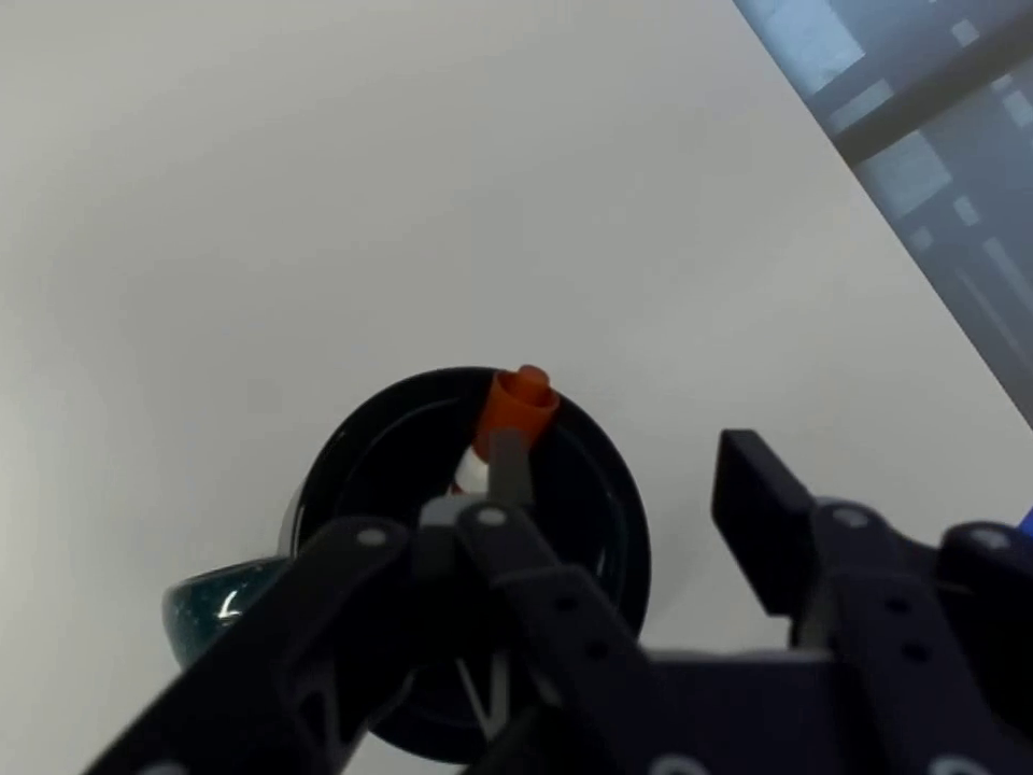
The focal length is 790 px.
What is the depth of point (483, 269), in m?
0.333
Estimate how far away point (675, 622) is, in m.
0.329
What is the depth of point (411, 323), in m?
0.317
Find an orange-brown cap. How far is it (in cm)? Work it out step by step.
Location: (521, 399)
Edges: (484, 405), (546, 425)
Apparent span = √((546 - 484)² + (425 - 405)²) = 65 px
Actual span ≈ 1.8 cm
Depth = focal length × actual span / apparent span = 790 × 1.8 / 65 = 21.9 cm
